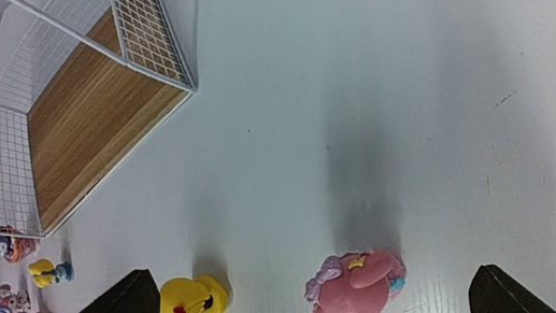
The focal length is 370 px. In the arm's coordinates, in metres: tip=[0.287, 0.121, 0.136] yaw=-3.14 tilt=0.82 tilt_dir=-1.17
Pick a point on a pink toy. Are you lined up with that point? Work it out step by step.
Pink toy: pixel (353, 286)
Spot straight below the gripper: (388, 253)
Offset right in the image ≈ -0.016 m
Offset up in the image ≈ -0.016 m
Image right, in the arm's axes = (cos(yaw), sin(yaw)) = (cos(-3.14), sin(-3.14)) = (-1.000, -0.002)
Image up, in the arm's axes = (-sin(yaw), cos(yaw)) = (0.002, -1.000)
Move = offset right * image right + offset up * image up = -0.016 * (-1.000, -0.002) + (-0.016) * (0.002, -1.000) = (0.016, 0.016) m
Target = tip + move = (0.287, 0.121) + (0.016, 0.016) = (0.303, 0.137) m
Distance to move = sqrt(0.016^2 + 0.016^2) = 0.023 m
Lined up (within 0.02 m)? 0.023 >= 0.02, so no
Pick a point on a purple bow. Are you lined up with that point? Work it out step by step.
Purple bow: pixel (331, 268)
Spot straight below the gripper: (388, 253)
Offset right in the image ≈ -0.028 m
Offset up in the image ≈ -0.006 m
Image right, in the arm's axes = (cos(yaw), sin(yaw)) = (cos(-3.14), sin(-3.14)) = (-1.000, -0.002)
Image up, in the arm's axes = (-sin(yaw), cos(yaw)) = (0.002, -1.000)
Move = offset right * image right + offset up * image up = -0.028 * (-1.000, -0.002) + (-0.006) * (0.002, -1.000) = (0.028, 0.006) m
Target = tip + move = (0.287, 0.121) + (0.028, 0.006) = (0.315, 0.127) m
Distance to move = sqrt(0.028^2 + 0.006^2) = 0.029 m
Lined up (within 0.02 m)? 0.029 >= 0.02, so no
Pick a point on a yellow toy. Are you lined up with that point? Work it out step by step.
Yellow toy: pixel (188, 299)
Spot straight below the gripper: (388, 253)
Offset right in the image ≈ -0.137 m
Offset up in the image ≈ -0.040 m
Image right, in the arm's axes = (cos(yaw), sin(yaw)) = (cos(-3.14), sin(-3.14)) = (-1.000, -0.002)
Image up, in the arm's axes = (-sin(yaw), cos(yaw)) = (0.002, -1.000)
Move = offset right * image right + offset up * image up = -0.137 * (-1.000, -0.002) + (-0.040) * (0.002, -1.000) = (0.137, 0.040) m
Target = tip + move = (0.287, 0.121) + (0.137, 0.040) = (0.424, 0.161) m
Distance to move = sqrt(0.137^2 + 0.040^2) = 0.143 m
Lined up (within 0.02 m)? 0.143 >= 0.02, so no
